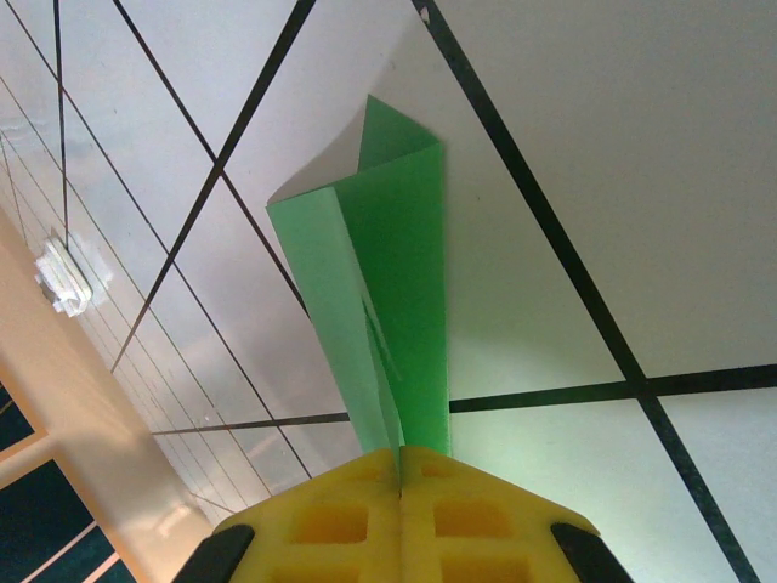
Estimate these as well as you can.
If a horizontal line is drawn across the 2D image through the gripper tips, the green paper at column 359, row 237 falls above it.
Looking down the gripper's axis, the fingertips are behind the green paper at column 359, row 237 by 3 cm.
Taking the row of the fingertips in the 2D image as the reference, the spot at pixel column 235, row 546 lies below it.
